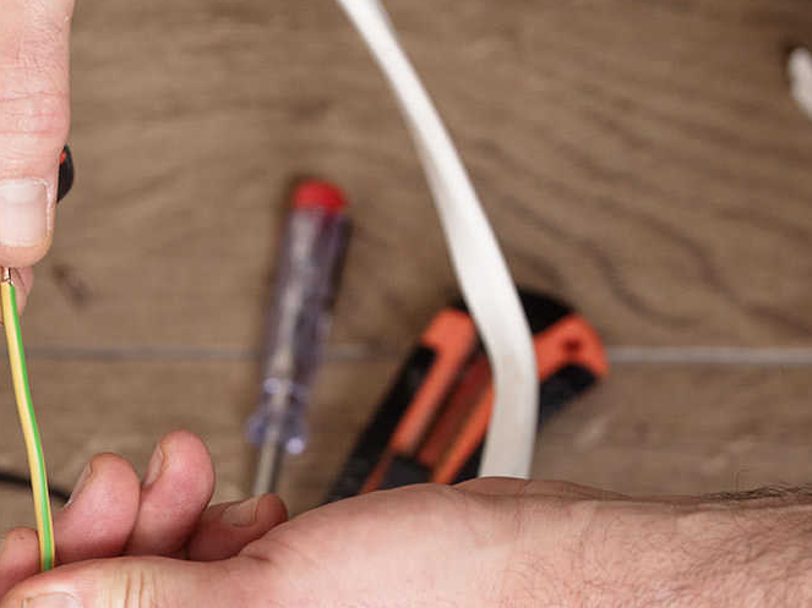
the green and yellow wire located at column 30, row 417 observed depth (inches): 19
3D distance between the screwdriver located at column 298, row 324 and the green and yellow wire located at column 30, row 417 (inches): 7
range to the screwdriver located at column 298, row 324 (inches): 25
